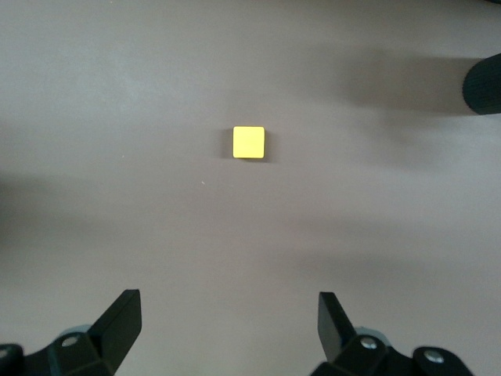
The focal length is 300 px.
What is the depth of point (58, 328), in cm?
58.9
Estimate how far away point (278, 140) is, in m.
0.536
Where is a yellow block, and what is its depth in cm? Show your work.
Location: (247, 137)
Edge pixels: (233, 142), (264, 142)
Apparent size = 264 - 233 = 31 px
Actual size ~ 4.9 cm
Distance from the camera = focal length * actual size / apparent size = 300 * 4.9 / 31 = 47.4 cm
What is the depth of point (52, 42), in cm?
50.9
